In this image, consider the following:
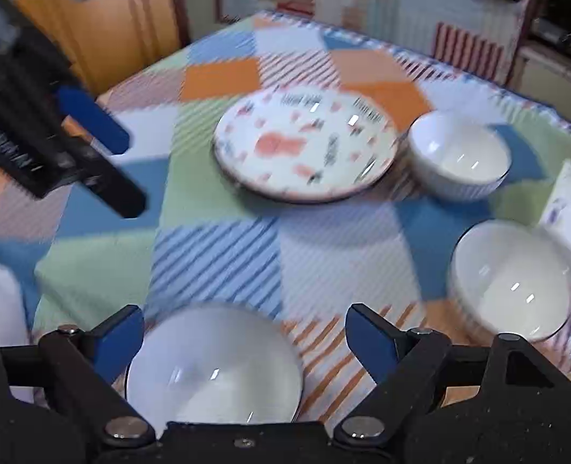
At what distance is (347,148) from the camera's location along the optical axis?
17.39 inches

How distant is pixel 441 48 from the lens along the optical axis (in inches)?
48.55

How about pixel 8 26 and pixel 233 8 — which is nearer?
pixel 8 26

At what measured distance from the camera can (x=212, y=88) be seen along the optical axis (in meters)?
0.575

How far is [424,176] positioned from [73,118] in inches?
12.87

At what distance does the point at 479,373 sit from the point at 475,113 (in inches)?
21.40

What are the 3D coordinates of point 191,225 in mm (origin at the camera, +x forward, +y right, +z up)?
(405, -97, 7)

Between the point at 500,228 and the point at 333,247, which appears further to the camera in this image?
the point at 333,247

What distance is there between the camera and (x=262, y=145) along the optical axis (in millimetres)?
447

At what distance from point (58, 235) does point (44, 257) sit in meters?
0.033

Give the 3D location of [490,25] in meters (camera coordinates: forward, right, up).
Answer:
(1.056, 0.687, 0.658)

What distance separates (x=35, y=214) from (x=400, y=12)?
1.330 meters

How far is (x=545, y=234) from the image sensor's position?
34.4 centimetres

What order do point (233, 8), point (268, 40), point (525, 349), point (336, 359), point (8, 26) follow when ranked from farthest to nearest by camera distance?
point (233, 8) → point (268, 40) → point (336, 359) → point (8, 26) → point (525, 349)

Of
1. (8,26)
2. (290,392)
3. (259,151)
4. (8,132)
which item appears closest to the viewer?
(8,132)

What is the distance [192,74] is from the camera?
60.7cm

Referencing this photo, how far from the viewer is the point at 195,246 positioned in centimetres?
38.8

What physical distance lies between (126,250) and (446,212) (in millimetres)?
340

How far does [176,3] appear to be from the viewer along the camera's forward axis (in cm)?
76.7

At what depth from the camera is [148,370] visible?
0.260 meters

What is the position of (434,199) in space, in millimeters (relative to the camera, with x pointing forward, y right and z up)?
(423, 166, 35)

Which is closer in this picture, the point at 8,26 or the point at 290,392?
the point at 8,26
